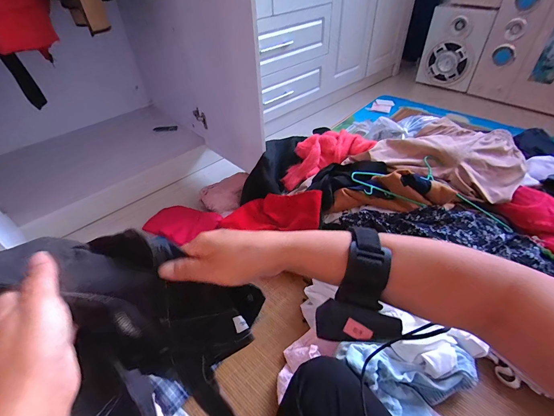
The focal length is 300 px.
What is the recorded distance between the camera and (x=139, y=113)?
1271mm

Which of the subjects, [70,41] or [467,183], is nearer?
[467,183]

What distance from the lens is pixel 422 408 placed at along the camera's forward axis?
1.879 feet

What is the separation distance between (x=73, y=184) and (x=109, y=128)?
292 mm

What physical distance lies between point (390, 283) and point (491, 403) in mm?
541

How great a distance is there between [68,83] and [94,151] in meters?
0.288

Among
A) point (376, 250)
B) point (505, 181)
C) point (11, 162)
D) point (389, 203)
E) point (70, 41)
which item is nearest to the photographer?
point (376, 250)

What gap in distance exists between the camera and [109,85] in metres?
1.235

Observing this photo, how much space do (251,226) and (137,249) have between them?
574 mm

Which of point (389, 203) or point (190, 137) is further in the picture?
point (190, 137)

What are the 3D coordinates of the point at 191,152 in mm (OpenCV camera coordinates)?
(-379, -245, 1317)

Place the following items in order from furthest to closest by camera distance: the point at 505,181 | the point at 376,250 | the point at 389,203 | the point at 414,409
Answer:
the point at 505,181
the point at 389,203
the point at 414,409
the point at 376,250

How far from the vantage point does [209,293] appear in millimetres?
303

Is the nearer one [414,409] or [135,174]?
[414,409]

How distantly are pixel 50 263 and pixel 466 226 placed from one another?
838mm

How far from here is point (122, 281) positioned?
27.2cm

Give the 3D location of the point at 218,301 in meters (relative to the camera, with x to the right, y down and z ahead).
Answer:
(-0.060, 0.095, 0.305)

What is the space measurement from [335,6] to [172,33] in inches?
31.73

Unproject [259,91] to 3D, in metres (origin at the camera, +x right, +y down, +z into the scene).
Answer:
(-0.049, -0.318, 0.811)

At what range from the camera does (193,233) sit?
0.901 meters

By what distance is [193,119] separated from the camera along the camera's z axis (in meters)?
1.183

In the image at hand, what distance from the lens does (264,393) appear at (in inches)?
24.13

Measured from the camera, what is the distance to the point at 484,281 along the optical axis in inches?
9.47
